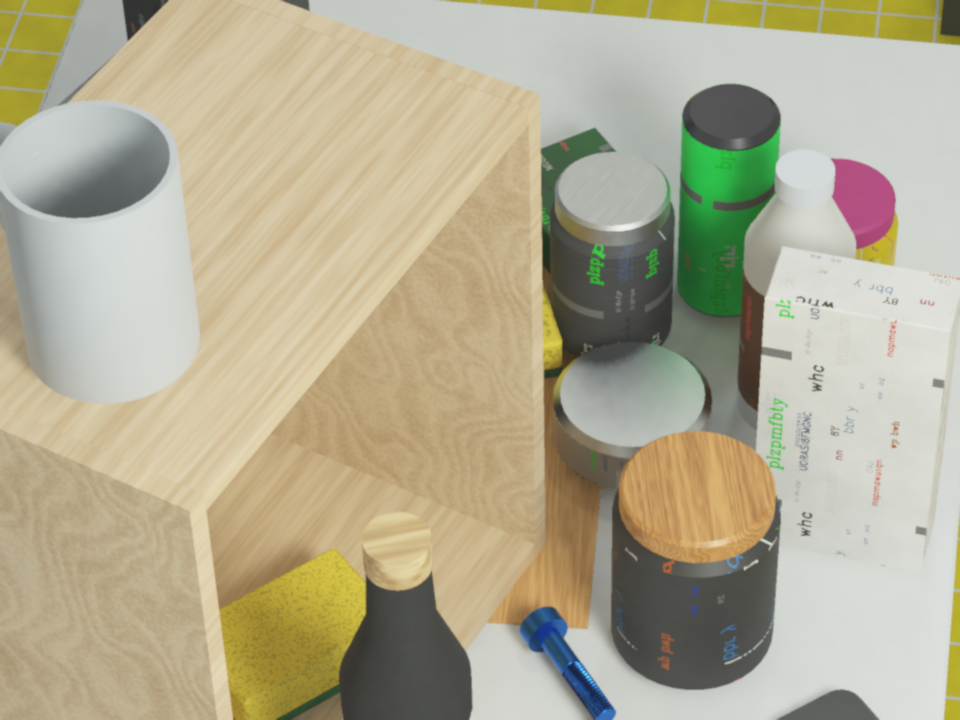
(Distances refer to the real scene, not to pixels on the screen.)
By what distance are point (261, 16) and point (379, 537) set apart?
27.1cm

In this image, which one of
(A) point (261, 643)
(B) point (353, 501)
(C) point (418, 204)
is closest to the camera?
(C) point (418, 204)

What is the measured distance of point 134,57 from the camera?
145.9cm

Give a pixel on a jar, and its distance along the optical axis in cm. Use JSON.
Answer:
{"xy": [612, 252], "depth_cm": 168.1}

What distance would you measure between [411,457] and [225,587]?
0.118 metres

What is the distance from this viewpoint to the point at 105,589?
133.7 centimetres

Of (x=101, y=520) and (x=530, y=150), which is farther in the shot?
(x=530, y=150)

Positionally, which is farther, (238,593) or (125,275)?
(238,593)

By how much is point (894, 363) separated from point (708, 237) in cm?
21.7

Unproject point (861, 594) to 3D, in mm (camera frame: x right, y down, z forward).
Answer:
(197, 121, 1631)

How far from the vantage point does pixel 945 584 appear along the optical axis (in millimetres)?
1635

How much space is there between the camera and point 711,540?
1510mm

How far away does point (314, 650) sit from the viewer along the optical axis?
5.107 feet

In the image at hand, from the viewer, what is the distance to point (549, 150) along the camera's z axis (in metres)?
1.827

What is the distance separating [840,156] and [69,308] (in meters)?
0.714

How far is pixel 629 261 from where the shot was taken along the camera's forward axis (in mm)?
1684

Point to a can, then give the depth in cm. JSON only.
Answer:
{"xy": [624, 406], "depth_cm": 167.7}

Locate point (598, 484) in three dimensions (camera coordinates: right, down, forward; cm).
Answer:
(6.3, 6.6, 167.9)

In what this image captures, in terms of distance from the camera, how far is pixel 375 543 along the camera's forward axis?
135.8 centimetres
